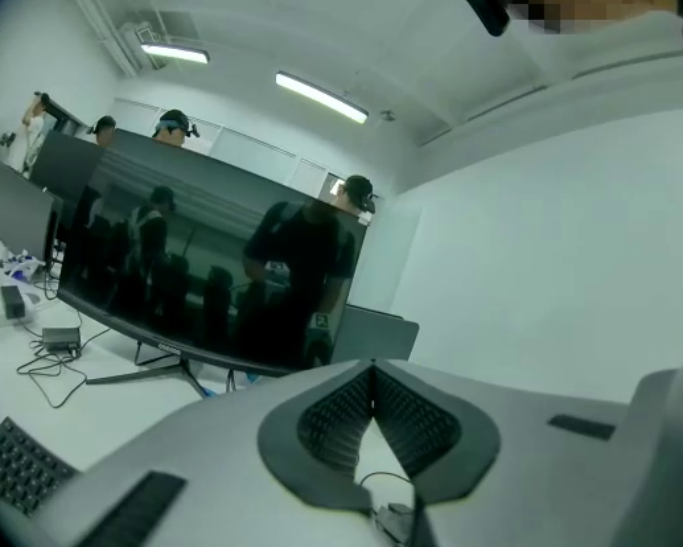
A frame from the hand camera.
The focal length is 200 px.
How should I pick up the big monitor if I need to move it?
Two hands on the frame, don't press the screen
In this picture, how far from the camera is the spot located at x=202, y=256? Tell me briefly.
Looks like 32 centimetres.
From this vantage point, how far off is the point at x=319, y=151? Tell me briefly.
Estimated at 259 centimetres.
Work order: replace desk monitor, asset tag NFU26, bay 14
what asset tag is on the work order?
NFU26
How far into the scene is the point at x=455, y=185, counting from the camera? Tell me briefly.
Estimated at 172 centimetres.
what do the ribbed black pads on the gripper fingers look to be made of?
Rubber or soft plastic, by the look
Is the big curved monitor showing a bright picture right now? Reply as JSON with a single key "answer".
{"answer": "no"}
